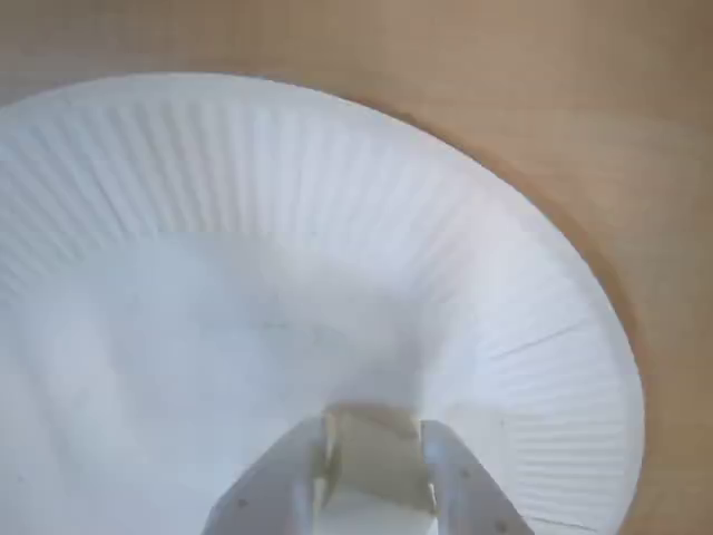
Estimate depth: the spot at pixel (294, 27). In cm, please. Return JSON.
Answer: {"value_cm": 9.2}
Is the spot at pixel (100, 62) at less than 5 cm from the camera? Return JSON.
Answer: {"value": false}
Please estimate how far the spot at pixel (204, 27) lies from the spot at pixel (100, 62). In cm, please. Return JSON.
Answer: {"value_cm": 2.6}
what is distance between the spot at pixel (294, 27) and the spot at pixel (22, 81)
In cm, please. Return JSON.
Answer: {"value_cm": 6.6}
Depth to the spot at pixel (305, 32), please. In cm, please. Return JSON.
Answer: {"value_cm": 9.3}
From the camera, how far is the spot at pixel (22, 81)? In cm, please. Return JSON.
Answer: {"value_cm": 9.1}
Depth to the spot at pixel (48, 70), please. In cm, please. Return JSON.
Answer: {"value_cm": 9.1}
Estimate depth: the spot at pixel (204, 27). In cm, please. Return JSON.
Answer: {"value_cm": 9.1}
